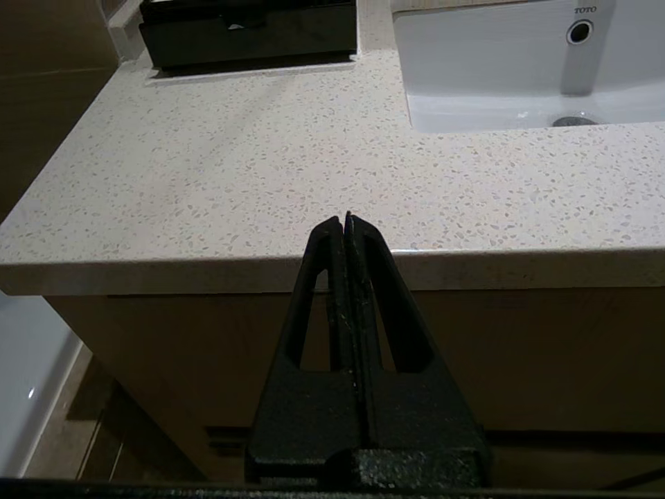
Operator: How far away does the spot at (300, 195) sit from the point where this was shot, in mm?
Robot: Roughly 328 millimetres from the viewpoint.
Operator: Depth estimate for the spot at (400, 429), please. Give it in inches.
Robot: Around 2.9 inches.
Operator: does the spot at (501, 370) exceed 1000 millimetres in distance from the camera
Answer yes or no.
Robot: No
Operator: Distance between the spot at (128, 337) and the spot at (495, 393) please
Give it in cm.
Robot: Somewhere around 36.0 centimetres.
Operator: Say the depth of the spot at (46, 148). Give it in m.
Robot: Close to 0.605 metres.
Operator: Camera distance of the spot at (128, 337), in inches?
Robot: The spot at (128, 337) sits about 16.0 inches away.
